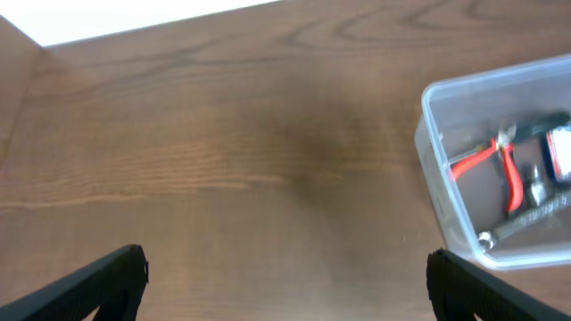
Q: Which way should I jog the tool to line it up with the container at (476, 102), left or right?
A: Pretty sure it's right.
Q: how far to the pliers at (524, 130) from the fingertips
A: roughly 369mm
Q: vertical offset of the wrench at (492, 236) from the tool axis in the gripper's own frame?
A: Go 150mm down.
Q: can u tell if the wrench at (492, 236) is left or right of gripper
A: Looks like right.
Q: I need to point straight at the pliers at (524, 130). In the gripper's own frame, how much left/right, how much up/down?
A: Shift 274mm right and 42mm down.
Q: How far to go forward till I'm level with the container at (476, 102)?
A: Approximately 266mm.
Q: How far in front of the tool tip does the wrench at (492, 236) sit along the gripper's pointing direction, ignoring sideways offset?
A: 186mm.
